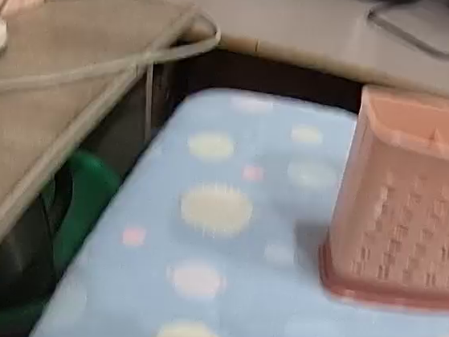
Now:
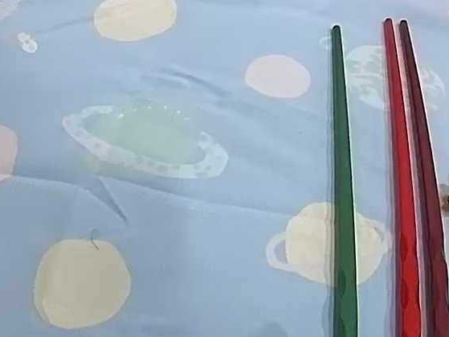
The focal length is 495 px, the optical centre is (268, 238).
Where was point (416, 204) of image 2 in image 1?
out of view
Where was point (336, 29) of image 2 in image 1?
out of view
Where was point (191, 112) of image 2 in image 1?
out of view
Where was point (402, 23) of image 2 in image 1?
out of view
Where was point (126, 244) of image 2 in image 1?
out of view
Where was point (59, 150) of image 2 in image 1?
out of view
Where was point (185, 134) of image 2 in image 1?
out of view
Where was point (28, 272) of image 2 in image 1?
out of view
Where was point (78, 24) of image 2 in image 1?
out of view
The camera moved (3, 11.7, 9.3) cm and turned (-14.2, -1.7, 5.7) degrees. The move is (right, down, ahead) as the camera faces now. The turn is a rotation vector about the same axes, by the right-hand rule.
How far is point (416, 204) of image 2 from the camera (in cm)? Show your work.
Same point in image 1: out of view, so can't triangulate
Estimated depth ≈ 18.5 cm
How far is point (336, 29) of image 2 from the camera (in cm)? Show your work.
Same point in image 1: out of view, so can't triangulate
Estimated depth ≈ 23.6 cm
